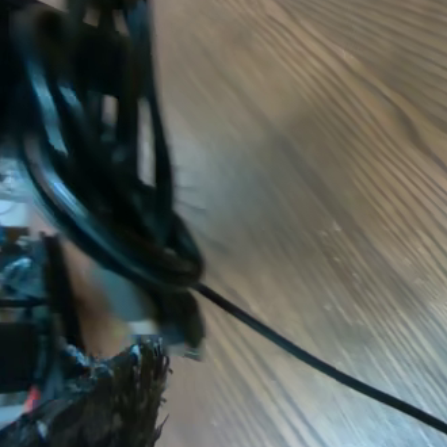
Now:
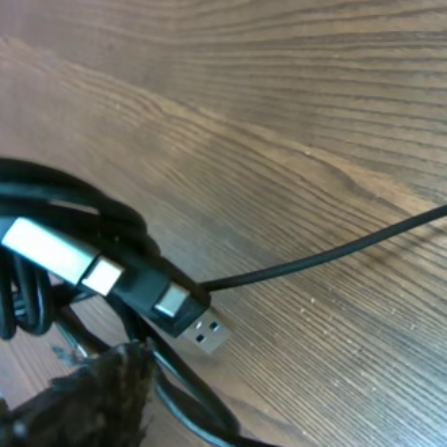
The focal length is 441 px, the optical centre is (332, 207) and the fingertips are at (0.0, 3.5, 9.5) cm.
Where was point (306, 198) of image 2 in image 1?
[367, 133]
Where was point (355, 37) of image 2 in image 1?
out of view
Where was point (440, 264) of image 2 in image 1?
out of view
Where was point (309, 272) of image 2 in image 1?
[344, 203]
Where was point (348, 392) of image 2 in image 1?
[336, 317]
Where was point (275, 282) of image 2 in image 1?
[308, 201]
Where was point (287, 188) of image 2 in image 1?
[351, 118]
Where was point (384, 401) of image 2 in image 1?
[364, 336]
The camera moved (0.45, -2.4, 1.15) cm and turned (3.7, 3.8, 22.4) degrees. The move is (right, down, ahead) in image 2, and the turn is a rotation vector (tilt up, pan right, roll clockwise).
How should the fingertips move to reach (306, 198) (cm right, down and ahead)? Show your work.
Match in image 1: (367, 133)
Lens distortion: small
Corrected for the turn = (367, 133) rotated by (-3.7, -3.8, -22.4) degrees = (313, 159)
Disparity in y = 159 - 198 = -39 px
Pixels from centre = 159 - 207 = -48 px
Depth = (focal length · move down - pixels from centre · move ahead) / disparity = (441 · (-2.4) - (-48) · 1.15) / (-39) = (-1058.4 - (-55.2)) / (-39) = -1003.2 / (-39) = 25.7 cm
Right of the camera = (x - centre x) · depth / focal length = (306 - 332) · 25.7 / 441 = -1.5 cm
Down from the camera = (y - centre y) · depth / focal length = (198 - 207) · 25.7 / 441 = -0.5 cm
Offset = (right, down, depth) - fingertips = (-1.5, -0.5, 25.7) - (0.0, 3.5, 9.5) = (-1.5, -4.0, 16.2) cm
Would closing now pinch that exact spot? no
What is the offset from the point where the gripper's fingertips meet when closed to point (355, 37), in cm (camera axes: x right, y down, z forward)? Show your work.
Match in image 1: out of view, so can't triangulate
Depth ≈ 24.8 cm
Right of the camera = (x - centre x) · depth / focal length = (355 - 332) · 24.8 / 441 = 1.3 cm
Down from the camera = (y - centre y) · depth / focal length = (37 - 207) · 24.8 / 441 = -9.6 cm
Offset = (right, down, depth) - fingertips = (1.3, -9.6, 24.8) - (0.0, 3.5, 9.5) = (1.3, -13.1, 15.3) cm
Would closing now pinch that exact spot? no
